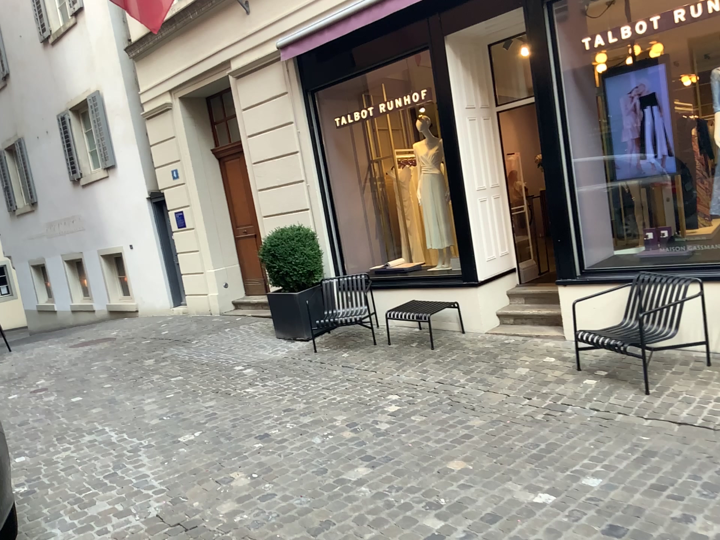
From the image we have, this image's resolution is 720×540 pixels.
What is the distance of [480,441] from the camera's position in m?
3.89

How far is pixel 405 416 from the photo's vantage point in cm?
450

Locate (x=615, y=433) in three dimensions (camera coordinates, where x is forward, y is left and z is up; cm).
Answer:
(383, -168, -104)

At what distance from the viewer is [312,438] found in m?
4.23

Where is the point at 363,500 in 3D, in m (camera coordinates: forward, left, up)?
(3.23, -0.05, -1.25)

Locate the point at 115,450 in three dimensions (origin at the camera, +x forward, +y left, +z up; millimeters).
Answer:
(4402, 1758, -1326)

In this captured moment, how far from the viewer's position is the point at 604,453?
3.56 metres

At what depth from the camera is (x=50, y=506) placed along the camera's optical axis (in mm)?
3516

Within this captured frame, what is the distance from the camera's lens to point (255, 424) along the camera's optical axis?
4660 millimetres

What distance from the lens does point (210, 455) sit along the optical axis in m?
4.11

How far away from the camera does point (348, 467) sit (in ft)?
12.1

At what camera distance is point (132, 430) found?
191 inches

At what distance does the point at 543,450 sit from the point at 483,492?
0.66 m

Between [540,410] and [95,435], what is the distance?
3470mm
